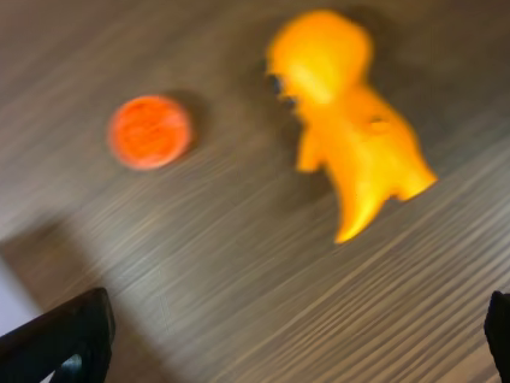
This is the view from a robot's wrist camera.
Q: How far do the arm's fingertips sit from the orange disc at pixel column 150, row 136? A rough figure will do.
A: ~22 centimetres
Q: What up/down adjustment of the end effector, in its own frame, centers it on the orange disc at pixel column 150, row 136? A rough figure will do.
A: 3 centimetres down
